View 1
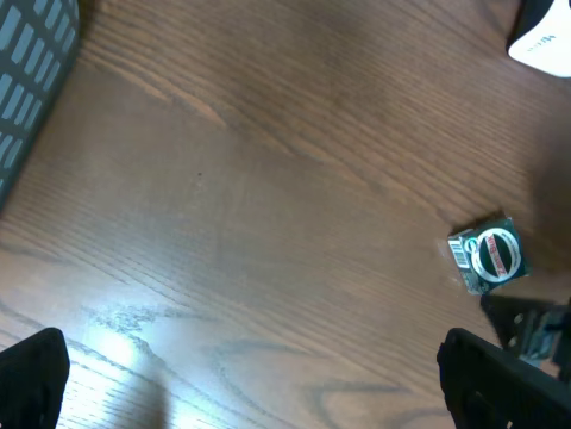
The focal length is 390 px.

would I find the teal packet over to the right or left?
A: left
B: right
B
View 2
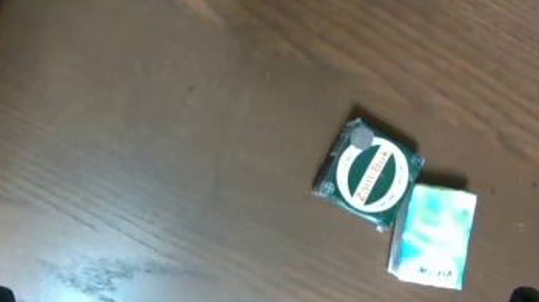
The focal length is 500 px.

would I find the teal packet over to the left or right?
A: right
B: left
A
